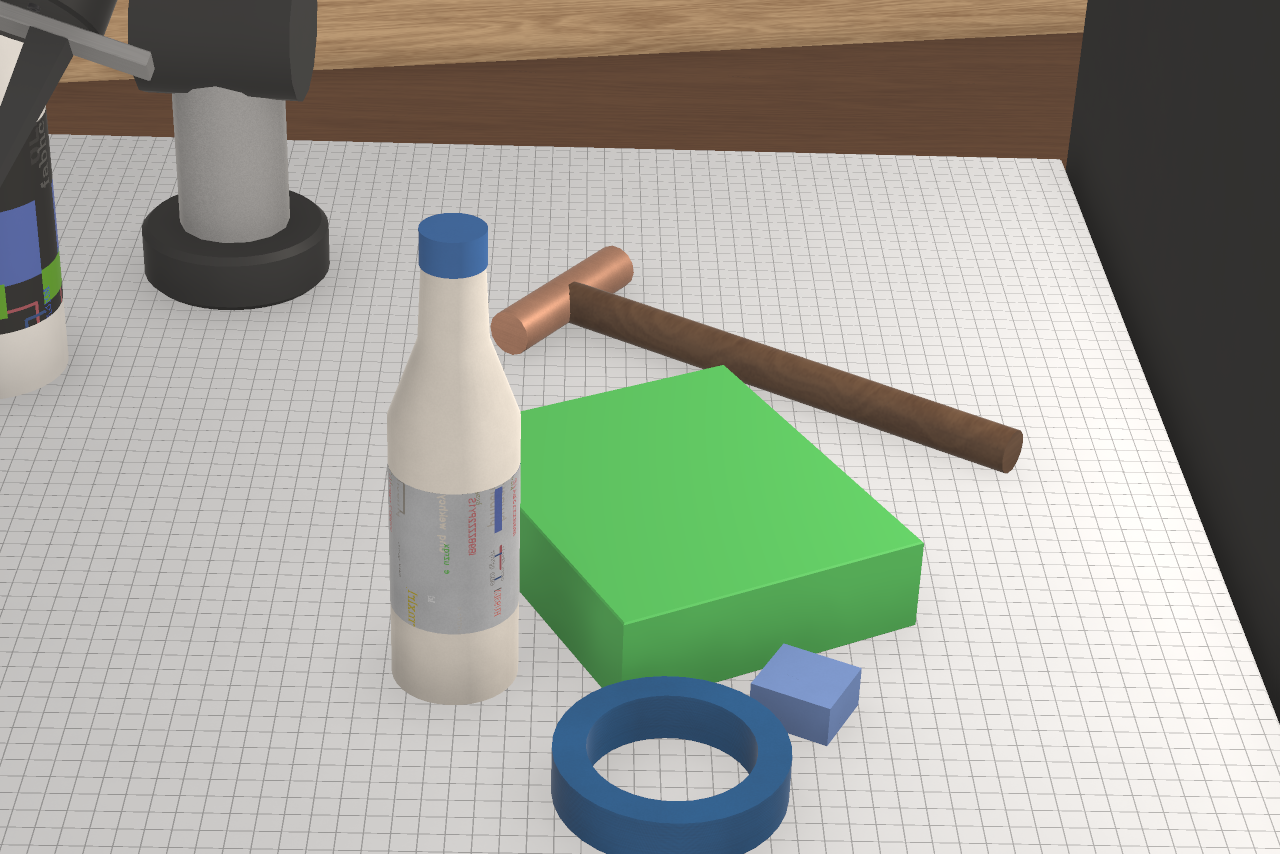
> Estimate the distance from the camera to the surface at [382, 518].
1.31 m.
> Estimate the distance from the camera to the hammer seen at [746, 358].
1.43 m.
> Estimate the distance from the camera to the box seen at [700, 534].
1.22 m.
